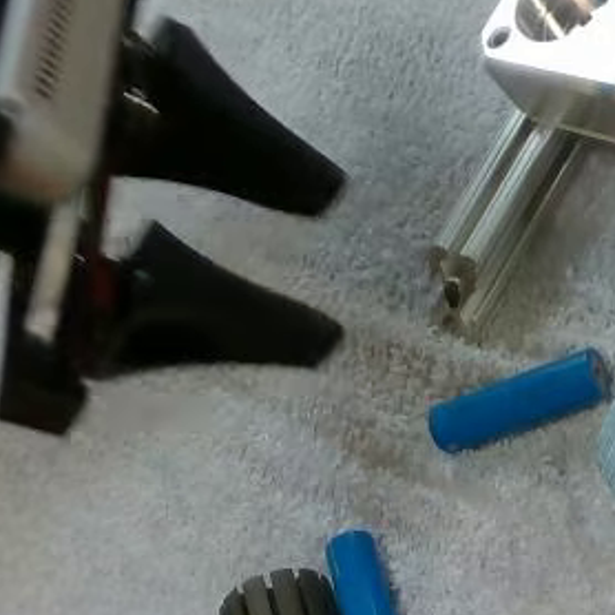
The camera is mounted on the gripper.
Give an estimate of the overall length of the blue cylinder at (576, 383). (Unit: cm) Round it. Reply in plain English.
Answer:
I'd say 7 cm.
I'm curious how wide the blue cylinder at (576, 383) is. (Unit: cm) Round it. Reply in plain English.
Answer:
Close to 2 cm.
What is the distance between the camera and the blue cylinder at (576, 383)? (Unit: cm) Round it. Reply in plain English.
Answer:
Somewhere near 45 cm.
